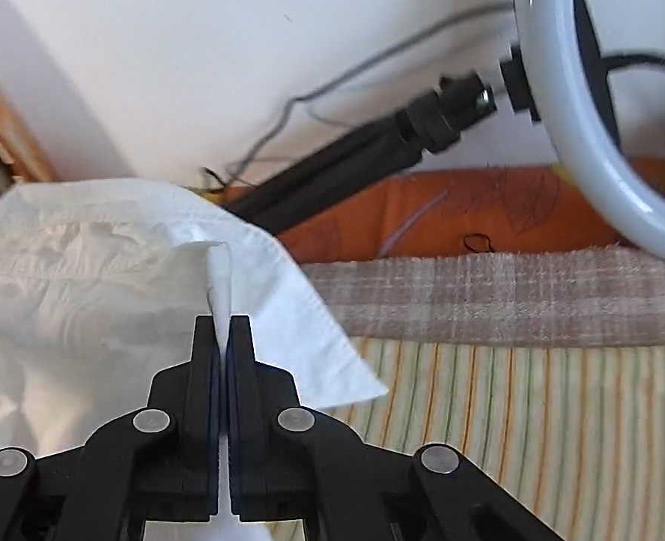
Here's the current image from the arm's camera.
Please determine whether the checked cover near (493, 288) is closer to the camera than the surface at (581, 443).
No.
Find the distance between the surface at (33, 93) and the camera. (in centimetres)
The camera is 30.8 centimetres from the surface at (33, 93).
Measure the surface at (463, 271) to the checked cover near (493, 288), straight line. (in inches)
Around 0.8 inches, point to point.
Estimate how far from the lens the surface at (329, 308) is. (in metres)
0.259 metres or so.
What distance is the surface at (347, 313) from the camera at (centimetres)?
25.4 centimetres or so.
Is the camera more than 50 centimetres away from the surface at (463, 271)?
No.
